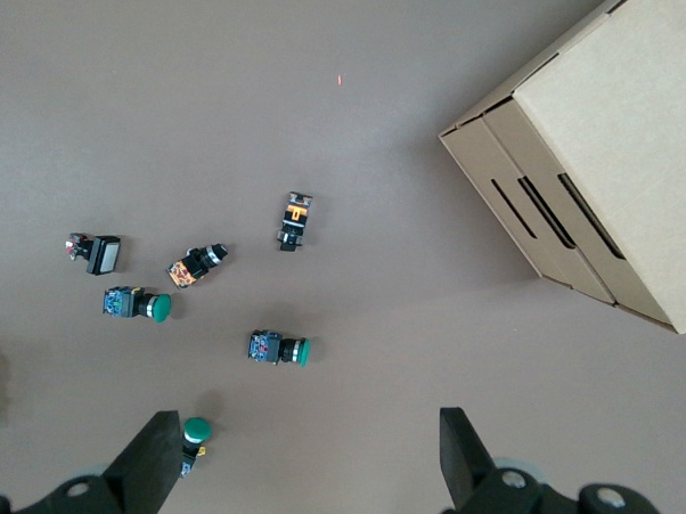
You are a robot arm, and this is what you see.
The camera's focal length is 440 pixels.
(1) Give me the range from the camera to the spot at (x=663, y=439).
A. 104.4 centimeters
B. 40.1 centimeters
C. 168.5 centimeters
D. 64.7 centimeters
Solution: D
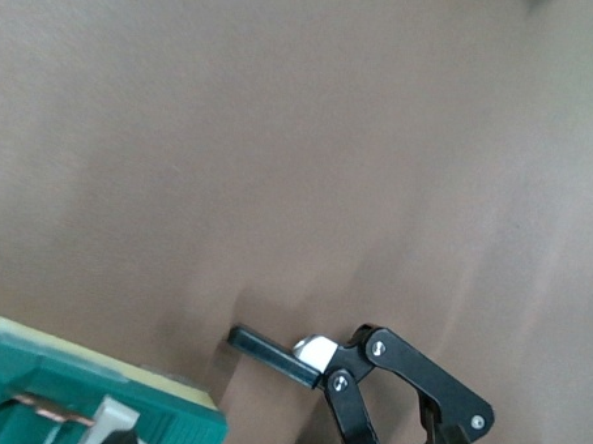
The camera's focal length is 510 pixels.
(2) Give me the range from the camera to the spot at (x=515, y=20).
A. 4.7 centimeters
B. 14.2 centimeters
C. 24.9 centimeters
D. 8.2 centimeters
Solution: C
